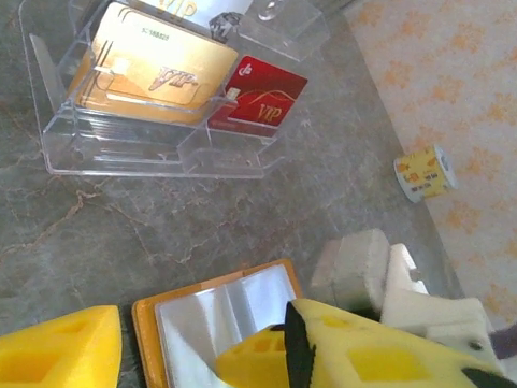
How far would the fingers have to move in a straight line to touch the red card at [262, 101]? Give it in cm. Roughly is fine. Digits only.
23
